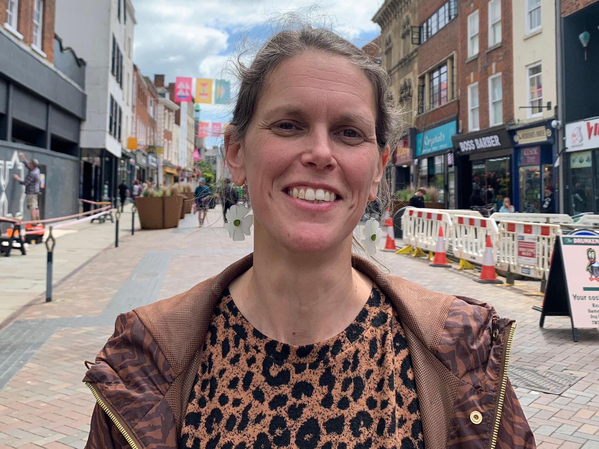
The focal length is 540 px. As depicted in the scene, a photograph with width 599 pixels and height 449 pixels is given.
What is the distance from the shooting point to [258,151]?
1.42 metres

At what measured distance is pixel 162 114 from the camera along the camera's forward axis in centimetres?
5959

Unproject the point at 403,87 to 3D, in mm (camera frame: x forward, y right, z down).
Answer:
(3223, 633, -830)

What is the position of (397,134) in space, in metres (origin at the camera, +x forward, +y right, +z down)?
(1.80, 0.33, -0.31)

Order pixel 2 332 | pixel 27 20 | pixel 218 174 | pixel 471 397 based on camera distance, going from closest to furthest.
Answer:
pixel 471 397 < pixel 218 174 < pixel 2 332 < pixel 27 20

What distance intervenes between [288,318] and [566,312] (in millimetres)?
5525

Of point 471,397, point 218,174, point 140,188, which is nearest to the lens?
point 471,397

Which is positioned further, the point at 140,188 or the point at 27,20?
the point at 140,188

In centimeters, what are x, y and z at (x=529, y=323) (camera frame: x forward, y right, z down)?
(643, 281, 120)

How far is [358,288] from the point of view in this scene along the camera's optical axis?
157 cm

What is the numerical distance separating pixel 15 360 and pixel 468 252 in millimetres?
8638

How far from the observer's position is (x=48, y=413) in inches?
151

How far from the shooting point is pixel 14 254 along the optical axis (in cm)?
1208

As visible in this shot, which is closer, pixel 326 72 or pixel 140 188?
pixel 326 72

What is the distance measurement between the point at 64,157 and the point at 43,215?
110 inches

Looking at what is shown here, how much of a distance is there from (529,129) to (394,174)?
727 inches

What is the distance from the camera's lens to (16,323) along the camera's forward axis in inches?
250

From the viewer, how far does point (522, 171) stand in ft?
64.4

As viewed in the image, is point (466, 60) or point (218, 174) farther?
point (466, 60)

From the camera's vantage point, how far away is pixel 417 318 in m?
1.43

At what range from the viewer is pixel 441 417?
130 cm

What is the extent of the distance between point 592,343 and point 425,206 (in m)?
13.2

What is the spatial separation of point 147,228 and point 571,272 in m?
16.8
